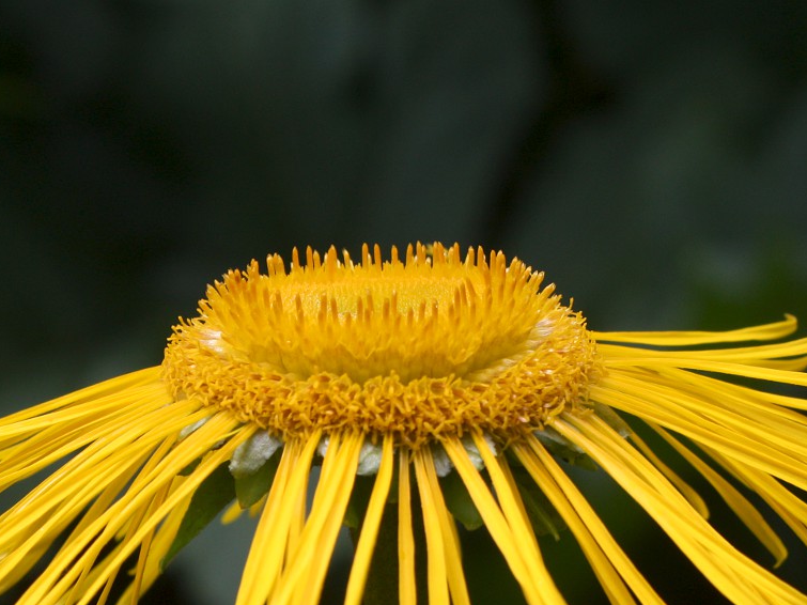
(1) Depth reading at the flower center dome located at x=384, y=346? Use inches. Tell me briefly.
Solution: Close to 5 inches.
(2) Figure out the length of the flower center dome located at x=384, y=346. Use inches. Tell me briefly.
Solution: Probably 1 inch.
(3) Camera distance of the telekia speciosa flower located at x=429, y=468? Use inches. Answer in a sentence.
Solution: It's about 5 inches away.
